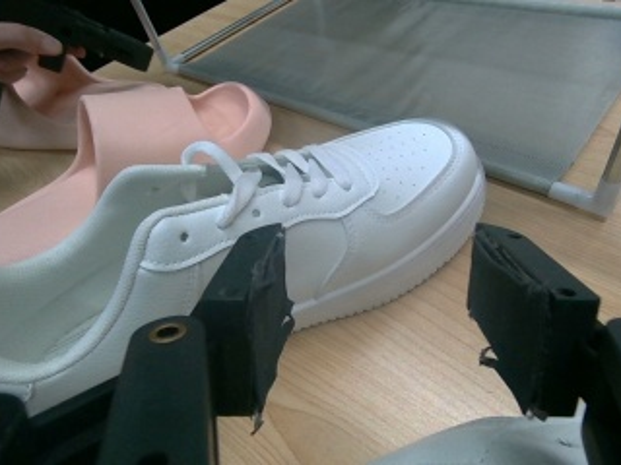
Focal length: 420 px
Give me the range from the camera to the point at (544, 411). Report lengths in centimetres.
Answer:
7.4 centimetres.
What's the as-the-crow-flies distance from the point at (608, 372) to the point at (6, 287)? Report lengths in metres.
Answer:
Around 0.230 metres, point to point.
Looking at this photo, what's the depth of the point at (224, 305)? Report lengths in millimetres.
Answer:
71 millimetres, roughly.
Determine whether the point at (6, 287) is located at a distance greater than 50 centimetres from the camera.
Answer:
no
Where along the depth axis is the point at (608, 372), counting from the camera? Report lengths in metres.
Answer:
The point at (608, 372) sits about 0.061 metres away.
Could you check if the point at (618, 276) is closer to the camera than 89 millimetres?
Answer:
no
